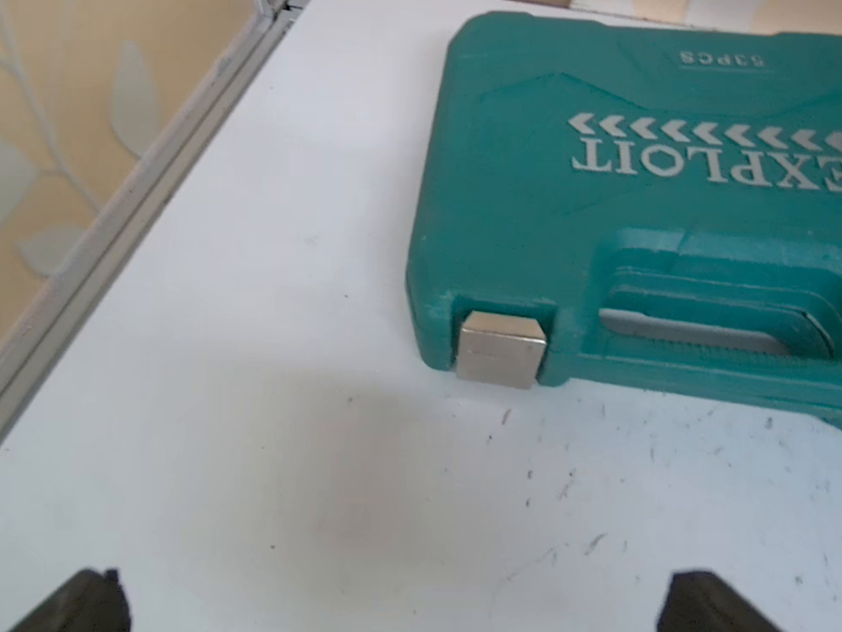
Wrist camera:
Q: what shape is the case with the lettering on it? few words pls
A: Roughly rectangular, rounded corners
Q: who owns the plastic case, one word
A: Unknown
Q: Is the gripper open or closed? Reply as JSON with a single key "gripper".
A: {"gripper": "open"}
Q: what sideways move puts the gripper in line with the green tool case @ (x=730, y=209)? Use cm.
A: right: 13.4
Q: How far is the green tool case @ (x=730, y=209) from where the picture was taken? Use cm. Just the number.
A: 22.8
